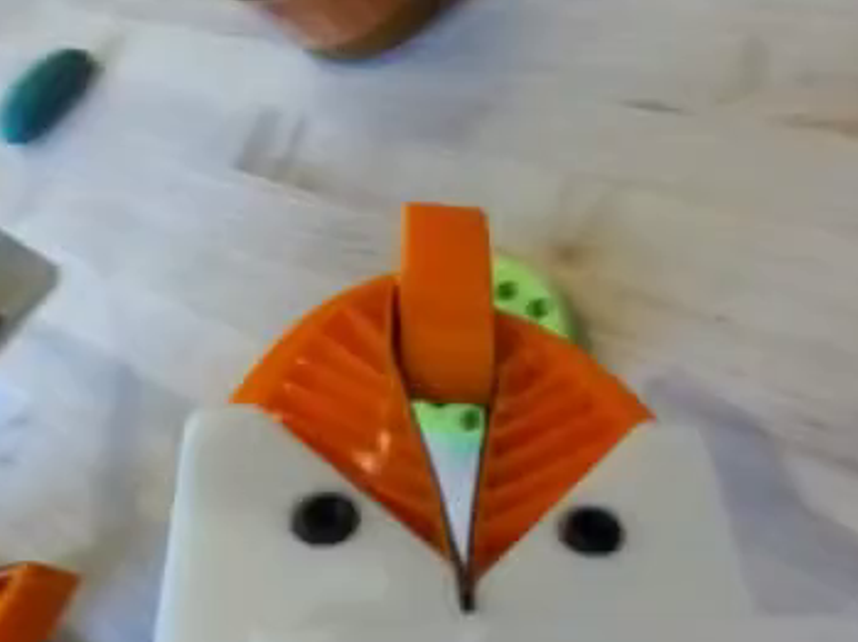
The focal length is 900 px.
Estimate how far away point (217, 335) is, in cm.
50.2
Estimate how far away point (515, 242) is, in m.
0.433
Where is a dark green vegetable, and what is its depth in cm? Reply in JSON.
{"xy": [47, 94], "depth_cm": 66.5}
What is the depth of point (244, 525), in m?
0.138
